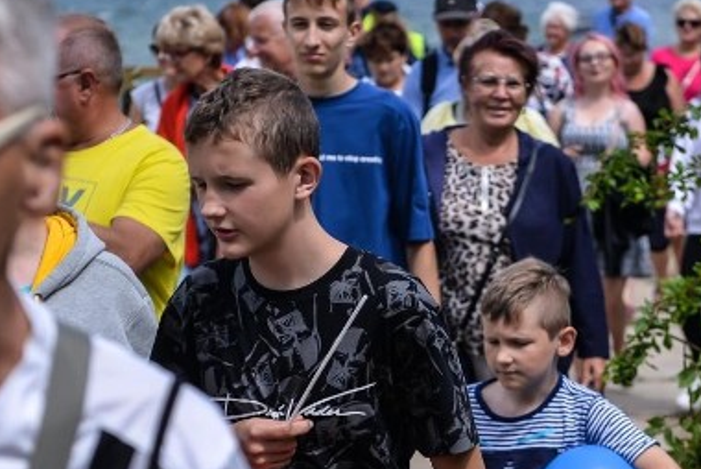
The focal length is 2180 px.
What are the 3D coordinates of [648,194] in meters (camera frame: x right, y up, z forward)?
(0.96, 0.13, 6.99)

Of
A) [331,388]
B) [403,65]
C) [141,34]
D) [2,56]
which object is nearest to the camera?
[2,56]

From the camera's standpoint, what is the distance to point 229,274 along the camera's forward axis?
4.07 m

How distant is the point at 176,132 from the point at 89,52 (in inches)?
150

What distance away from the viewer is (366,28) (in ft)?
45.1

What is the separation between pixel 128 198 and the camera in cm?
555

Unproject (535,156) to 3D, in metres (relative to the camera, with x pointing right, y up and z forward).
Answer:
(0.59, 0.25, 6.96)

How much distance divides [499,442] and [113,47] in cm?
146

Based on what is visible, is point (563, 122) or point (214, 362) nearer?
point (214, 362)

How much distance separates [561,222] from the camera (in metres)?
6.87

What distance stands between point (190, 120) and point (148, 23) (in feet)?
216

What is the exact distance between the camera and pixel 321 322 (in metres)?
3.92

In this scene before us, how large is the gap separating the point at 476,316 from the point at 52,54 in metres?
4.94

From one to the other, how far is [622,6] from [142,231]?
36.3 feet

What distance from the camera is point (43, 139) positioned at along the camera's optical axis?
6.38 feet

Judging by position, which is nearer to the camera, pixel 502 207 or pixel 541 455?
pixel 541 455

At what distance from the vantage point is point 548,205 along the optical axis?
686 centimetres

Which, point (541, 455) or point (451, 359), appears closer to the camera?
point (451, 359)

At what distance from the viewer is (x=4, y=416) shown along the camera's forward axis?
192 centimetres

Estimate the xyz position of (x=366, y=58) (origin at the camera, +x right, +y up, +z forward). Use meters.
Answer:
(0.09, 0.95, 11.79)

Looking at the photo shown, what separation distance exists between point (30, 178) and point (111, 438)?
24cm

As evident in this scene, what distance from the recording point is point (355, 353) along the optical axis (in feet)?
12.8

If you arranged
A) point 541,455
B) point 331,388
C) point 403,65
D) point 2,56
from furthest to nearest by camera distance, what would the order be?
point 403,65
point 541,455
point 331,388
point 2,56
